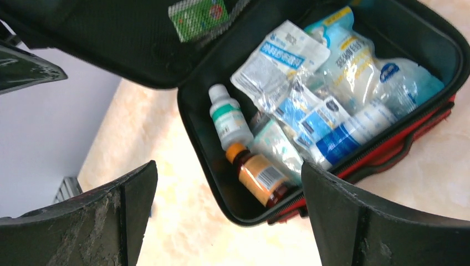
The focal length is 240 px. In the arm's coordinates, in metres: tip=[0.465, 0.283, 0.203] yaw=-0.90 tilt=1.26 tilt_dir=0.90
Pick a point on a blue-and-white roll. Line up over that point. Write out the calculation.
Blue-and-white roll: at (343, 136)
Where the gripper would land: (315, 189)
Offset right in the image ≈ 0.049 m
Offset up in the image ≈ 0.044 m
Image right, in the arm's axes = (cos(yaw), sin(yaw)) = (cos(-0.90), sin(-0.90)) = (0.622, -0.783)
Image up, in the arm's axes = (-sin(yaw), cos(yaw)) = (0.783, 0.622)
Move = offset right * image right + offset up * image up = 0.049 * (0.622, -0.783) + 0.044 * (0.783, 0.622) = (0.065, -0.011) m
Target = tip + move = (0.465, 0.283) + (0.065, -0.011) = (0.530, 0.272) m
Distance to move = sqrt(0.065^2 + (-0.011)^2) = 0.066 m
Lined up before moving (within 0.02 m)? 0.066 >= 0.02, so no
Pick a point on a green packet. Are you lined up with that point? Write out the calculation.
Green packet: at (198, 15)
Where the gripper would land: (315, 189)
Offset right in the image ≈ -0.063 m
Offset up in the image ≈ 0.176 m
Image right, in the arm's axes = (cos(yaw), sin(yaw)) = (cos(-0.90), sin(-0.90)) = (0.622, -0.783)
Image up, in the arm's axes = (-sin(yaw), cos(yaw)) = (0.783, 0.622)
Move = offset right * image right + offset up * image up = -0.063 * (0.622, -0.783) + 0.176 * (0.783, 0.622) = (0.099, 0.159) m
Target = tip + move = (0.465, 0.283) + (0.099, 0.159) = (0.564, 0.442) m
Distance to move = sqrt(0.099^2 + 0.159^2) = 0.187 m
Lined up (within 0.02 m)? 0.187 >= 0.02, so no
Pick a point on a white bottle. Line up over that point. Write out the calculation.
White bottle: at (228, 118)
Where the gripper would land: (315, 189)
Offset right in the image ≈ -0.094 m
Offset up in the image ≈ 0.095 m
Image right, in the arm's axes = (cos(yaw), sin(yaw)) = (cos(-0.90), sin(-0.90)) = (0.622, -0.783)
Image up, in the arm's axes = (-sin(yaw), cos(yaw)) = (0.783, 0.622)
Move = offset right * image right + offset up * image up = -0.094 * (0.622, -0.783) + 0.095 * (0.783, 0.622) = (0.016, 0.133) m
Target = tip + move = (0.465, 0.283) + (0.016, 0.133) = (0.481, 0.416) m
Distance to move = sqrt(0.016^2 + 0.133^2) = 0.134 m
Lined up before moving (within 0.02 m)? 0.134 >= 0.02, so no
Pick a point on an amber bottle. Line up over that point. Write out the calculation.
Amber bottle: at (258, 177)
Where the gripper would land: (315, 189)
Offset right in the image ≈ -0.048 m
Offset up in the image ≈ 0.012 m
Image right, in the arm's axes = (cos(yaw), sin(yaw)) = (cos(-0.90), sin(-0.90)) = (0.622, -0.783)
Image up, in the arm's axes = (-sin(yaw), cos(yaw)) = (0.783, 0.622)
Move = offset right * image right + offset up * image up = -0.048 * (0.622, -0.783) + 0.012 * (0.783, 0.622) = (-0.020, 0.045) m
Target = tip + move = (0.465, 0.283) + (-0.020, 0.045) = (0.445, 0.328) m
Distance to move = sqrt((-0.020)^2 + 0.045^2) = 0.049 m
Lined up before moving (within 0.02 m)? 0.049 >= 0.02, so no
